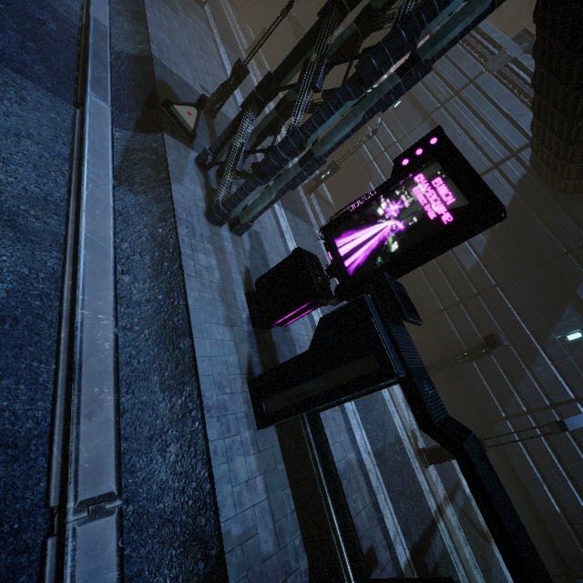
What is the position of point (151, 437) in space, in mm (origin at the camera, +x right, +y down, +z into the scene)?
(-2610, 2729, 5441)

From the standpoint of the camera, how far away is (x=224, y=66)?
61.3ft

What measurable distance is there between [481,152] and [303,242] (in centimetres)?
1244

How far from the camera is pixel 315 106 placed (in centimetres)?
853

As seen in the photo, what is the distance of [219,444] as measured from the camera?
18.2 ft

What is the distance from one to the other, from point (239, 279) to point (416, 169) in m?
5.33

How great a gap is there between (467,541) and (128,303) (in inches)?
593

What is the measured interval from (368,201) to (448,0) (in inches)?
153

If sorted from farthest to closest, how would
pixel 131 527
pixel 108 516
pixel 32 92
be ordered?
pixel 32 92, pixel 131 527, pixel 108 516

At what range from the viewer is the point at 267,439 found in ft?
21.2

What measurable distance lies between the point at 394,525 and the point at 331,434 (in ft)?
10.8

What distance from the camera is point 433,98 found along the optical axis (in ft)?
64.0

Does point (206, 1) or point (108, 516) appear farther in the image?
point (206, 1)

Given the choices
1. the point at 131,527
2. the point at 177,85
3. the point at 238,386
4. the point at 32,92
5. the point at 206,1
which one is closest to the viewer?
the point at 131,527

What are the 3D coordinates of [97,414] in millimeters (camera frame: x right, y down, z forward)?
(-3069, 1942, 4621)

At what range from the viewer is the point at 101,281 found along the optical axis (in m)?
5.75

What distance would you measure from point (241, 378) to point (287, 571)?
3.58m

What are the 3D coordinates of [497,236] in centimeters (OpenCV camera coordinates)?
(1125, -301, 1590)

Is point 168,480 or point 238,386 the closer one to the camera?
point 168,480

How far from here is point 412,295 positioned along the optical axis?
18.1 metres

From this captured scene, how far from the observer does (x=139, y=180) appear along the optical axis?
8.52 meters

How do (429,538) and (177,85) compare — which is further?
(177,85)

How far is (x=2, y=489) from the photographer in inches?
157
